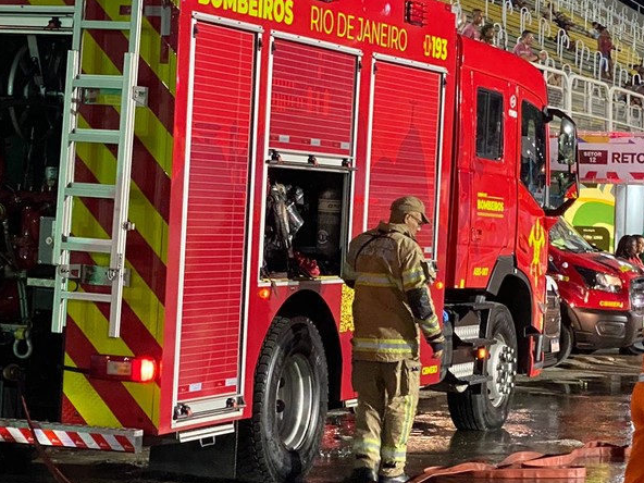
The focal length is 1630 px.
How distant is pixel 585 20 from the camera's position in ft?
143

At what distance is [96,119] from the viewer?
7.81m

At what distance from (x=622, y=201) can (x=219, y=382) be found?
16.6 metres

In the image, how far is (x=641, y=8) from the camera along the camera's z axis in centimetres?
5385

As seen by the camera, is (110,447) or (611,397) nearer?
(110,447)

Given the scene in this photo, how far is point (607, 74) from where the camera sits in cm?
3766

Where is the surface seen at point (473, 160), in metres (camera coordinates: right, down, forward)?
(1.06, -0.57, 11.45)

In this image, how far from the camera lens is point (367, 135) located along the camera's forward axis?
32.2ft

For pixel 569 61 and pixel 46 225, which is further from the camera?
pixel 569 61

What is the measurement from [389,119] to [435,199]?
907 mm

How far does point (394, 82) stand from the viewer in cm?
1014

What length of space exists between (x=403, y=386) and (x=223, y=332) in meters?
1.42

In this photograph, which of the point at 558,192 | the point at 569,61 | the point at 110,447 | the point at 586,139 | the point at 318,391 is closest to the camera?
the point at 110,447

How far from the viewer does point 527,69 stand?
1281 centimetres

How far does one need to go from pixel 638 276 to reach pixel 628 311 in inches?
22.7

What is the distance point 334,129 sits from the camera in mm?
9470

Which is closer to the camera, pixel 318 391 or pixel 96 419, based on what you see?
pixel 96 419

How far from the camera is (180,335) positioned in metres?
7.99

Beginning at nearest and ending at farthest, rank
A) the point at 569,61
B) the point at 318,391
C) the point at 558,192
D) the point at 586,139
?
1. the point at 318,391
2. the point at 558,192
3. the point at 586,139
4. the point at 569,61

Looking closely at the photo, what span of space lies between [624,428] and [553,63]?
72.1ft

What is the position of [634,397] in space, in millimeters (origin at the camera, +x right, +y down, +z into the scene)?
(1454, 726, 7593)

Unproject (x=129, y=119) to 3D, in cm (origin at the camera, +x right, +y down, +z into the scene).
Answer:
(-90, -58, 770)

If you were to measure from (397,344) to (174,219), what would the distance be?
192 centimetres
